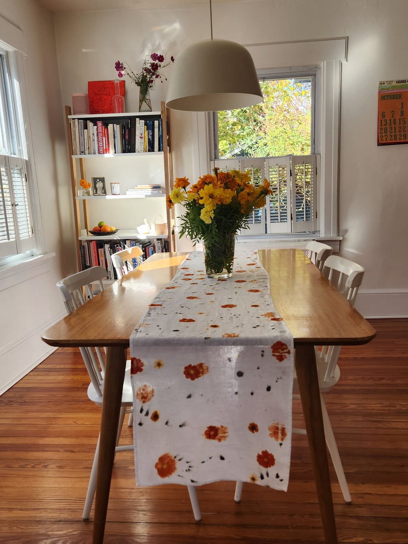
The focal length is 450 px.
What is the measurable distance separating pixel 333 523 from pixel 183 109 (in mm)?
1728

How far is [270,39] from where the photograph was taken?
11.8 feet

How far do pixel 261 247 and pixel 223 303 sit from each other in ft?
7.84

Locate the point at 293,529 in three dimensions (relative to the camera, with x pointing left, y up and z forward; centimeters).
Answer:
(-30, -87, 151)

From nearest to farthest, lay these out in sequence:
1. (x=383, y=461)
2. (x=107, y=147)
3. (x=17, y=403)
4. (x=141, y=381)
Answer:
(x=141, y=381), (x=383, y=461), (x=17, y=403), (x=107, y=147)

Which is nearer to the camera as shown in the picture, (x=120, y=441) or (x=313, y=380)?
(x=313, y=380)

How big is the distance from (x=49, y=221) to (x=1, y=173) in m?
0.72

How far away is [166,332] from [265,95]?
310cm

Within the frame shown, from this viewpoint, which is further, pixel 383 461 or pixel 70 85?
pixel 70 85

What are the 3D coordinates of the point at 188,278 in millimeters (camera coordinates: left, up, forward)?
(65, -27, 1951)

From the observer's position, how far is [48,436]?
2.17 metres

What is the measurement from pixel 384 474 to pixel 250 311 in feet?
3.16

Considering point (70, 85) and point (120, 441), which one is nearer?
point (120, 441)

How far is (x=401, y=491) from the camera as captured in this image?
66.0 inches

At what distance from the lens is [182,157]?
384 centimetres

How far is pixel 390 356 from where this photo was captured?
2990 mm

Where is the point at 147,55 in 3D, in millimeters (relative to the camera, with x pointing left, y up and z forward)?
(456, 1746, 3680)

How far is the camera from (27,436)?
219 centimetres

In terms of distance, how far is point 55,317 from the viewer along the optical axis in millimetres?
3546

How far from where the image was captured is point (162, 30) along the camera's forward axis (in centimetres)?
364

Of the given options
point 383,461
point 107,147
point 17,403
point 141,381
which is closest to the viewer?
point 141,381

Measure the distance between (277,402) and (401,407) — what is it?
4.55 ft

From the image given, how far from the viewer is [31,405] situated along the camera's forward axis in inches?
99.7
